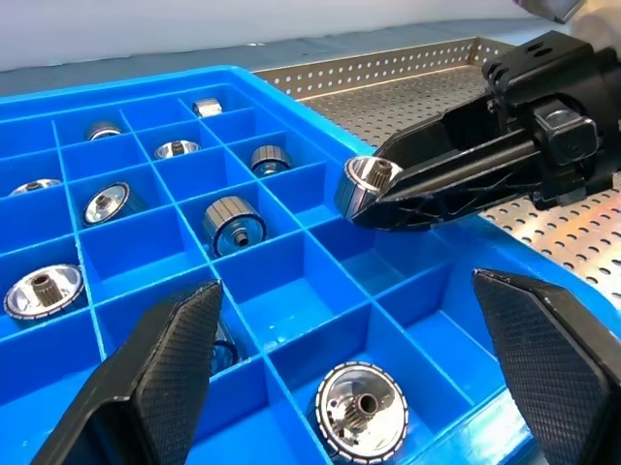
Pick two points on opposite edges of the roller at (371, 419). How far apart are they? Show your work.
Physical size: about 3.5 cm
Opposite edges: (322, 382), (401, 443)
Size in pixels = sqrt((401 - 322)^2 + (443 - 382)^2) = 100 px
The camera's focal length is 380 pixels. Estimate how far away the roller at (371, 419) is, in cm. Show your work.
Depth = focal length * physical size / size in pixels = 380 * 3.5 / 100 = 13.3 cm
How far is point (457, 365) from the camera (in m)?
0.179
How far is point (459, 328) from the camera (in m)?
0.193
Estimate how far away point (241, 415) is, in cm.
15.4
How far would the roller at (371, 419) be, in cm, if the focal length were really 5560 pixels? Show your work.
Depth = focal length * physical size / size in pixels = 5560 * 3.5 / 100 = 194.6 cm
